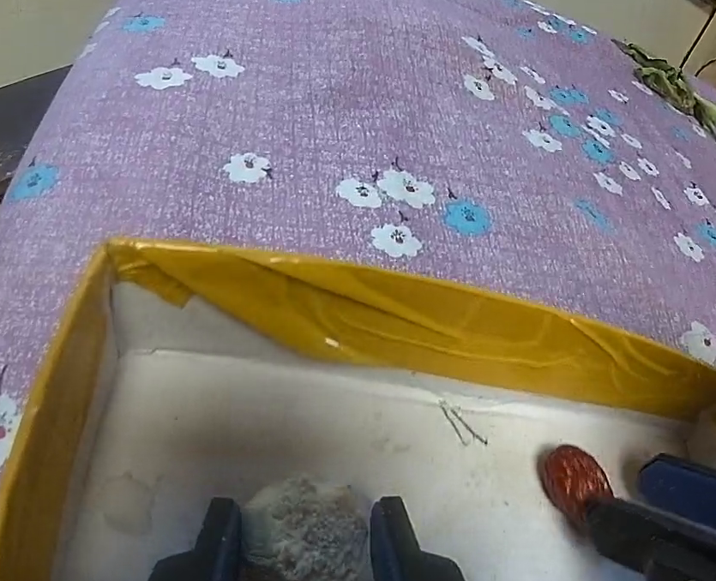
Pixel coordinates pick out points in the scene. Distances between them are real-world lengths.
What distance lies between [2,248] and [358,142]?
15.8 centimetres

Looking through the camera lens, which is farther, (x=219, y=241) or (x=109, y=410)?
(x=219, y=241)

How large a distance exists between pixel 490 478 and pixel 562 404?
40 millimetres

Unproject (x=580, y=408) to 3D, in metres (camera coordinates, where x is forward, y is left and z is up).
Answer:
(0.169, -0.078, -0.038)

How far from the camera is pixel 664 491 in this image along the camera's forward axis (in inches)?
5.70

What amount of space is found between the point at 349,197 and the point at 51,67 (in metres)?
1.161

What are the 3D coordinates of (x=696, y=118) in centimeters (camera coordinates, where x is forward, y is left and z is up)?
(45.0, -35.5, 19.3)

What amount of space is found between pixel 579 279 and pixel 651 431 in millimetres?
75

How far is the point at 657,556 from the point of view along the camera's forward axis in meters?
0.108

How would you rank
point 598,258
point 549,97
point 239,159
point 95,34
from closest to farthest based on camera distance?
point 239,159 < point 598,258 < point 95,34 < point 549,97

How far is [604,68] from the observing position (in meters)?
0.428

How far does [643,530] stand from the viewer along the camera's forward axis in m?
0.118

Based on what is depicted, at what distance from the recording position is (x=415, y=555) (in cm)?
8.9

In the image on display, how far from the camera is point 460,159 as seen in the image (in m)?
0.254

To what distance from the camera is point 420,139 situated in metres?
0.255

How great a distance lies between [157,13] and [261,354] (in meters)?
0.258

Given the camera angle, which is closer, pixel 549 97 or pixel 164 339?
pixel 164 339

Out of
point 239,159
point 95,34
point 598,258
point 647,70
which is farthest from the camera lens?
point 647,70

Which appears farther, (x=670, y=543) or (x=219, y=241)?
(x=219, y=241)

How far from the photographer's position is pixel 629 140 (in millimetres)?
343

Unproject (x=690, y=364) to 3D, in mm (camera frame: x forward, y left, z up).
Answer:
(155, -116, -20)

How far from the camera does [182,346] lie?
0.139 meters

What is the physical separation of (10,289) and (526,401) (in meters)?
0.174
